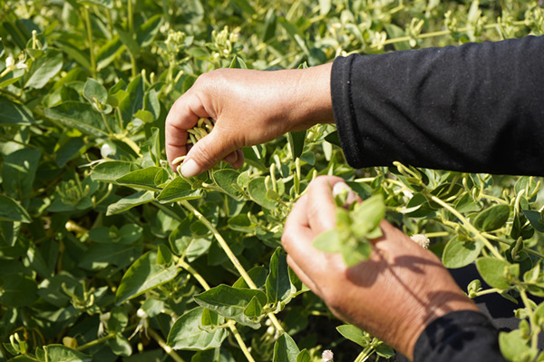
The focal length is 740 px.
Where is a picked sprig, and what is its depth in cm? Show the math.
Location: (354, 229)
Edge pixels: (336, 252), (378, 194)
Apparent size = sqrt((378 - 336)**2 + (252 - 194)**2) = 72 px
Real size ~ 5.2 cm
Distance = focal length * real size / apparent size = 740 * 5.2 / 72 = 53.4 cm
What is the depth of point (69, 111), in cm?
84.3
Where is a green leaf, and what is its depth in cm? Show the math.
Location: (231, 302)
Edge pixels: (195, 296), (264, 305)
Apparent size = sqrt((264 - 195)**2 + (305 - 296)**2) = 70 px
Real size ~ 6.9 cm
Distance = focal length * real size / apparent size = 740 * 6.9 / 70 = 72.9 cm
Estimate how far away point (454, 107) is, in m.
0.678
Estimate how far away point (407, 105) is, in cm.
68.5
